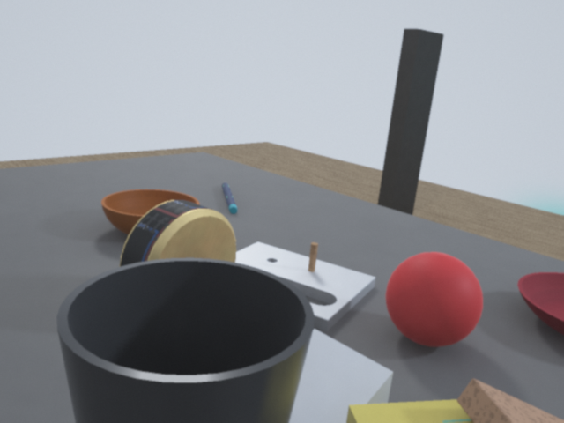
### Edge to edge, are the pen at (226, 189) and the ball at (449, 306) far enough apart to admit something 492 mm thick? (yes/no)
No

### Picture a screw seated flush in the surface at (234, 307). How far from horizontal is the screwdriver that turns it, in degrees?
7 degrees

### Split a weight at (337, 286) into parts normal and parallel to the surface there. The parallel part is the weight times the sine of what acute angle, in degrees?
0 degrees

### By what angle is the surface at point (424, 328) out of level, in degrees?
76 degrees

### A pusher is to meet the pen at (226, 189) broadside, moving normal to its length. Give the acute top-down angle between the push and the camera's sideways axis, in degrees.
13 degrees

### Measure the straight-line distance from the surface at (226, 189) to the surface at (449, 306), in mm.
420 mm

